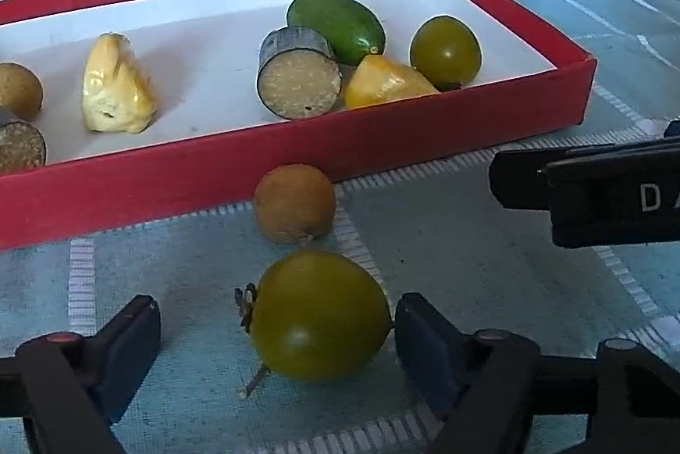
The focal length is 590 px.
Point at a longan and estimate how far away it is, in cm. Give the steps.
Pixel: (294, 203)
Edge pixels: (254, 207), (335, 200)
Size in the image = sqrt((335 - 254)^2 + (207 - 200)^2) = 81 px
Physical size: about 2.7 cm
Depth = focal length * physical size / size in the image = 590 * 2.7 / 81 = 19.7 cm
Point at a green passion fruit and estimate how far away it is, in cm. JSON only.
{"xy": [320, 314], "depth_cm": 13.9}
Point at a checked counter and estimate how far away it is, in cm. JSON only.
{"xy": [675, 86], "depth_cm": 30.1}
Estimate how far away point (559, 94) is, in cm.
23.6
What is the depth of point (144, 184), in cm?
19.2
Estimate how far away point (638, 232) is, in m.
0.112
